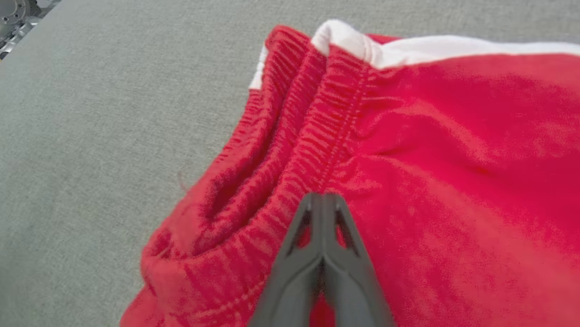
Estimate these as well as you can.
Which one is more distant from the lens: the point at [31, 100] or the point at [535, 304]?
=> The point at [31, 100] is farther.
What's the spatial distance between the point at [187, 60] and the point at [348, 168]? No need to be exact.
=> 156 millimeters
depth of the point at [187, 60]
No need to be exact.
=> Maybe 238 millimeters.
which one is more distant the point at [485, 220] or the point at [112, 38]
=> It's the point at [112, 38].
What's the range from the camera to the point at [543, 259]? No need to be exact.
=> It's about 91 millimeters away.
Tell me the distance from the viewpoint to the point at [348, 168]. No need to be exact.
=> About 127 millimeters from the camera.
dist the point at [485, 220] to the point at [543, 259]? No need to be exact.
=> They're about 19 millimeters apart.
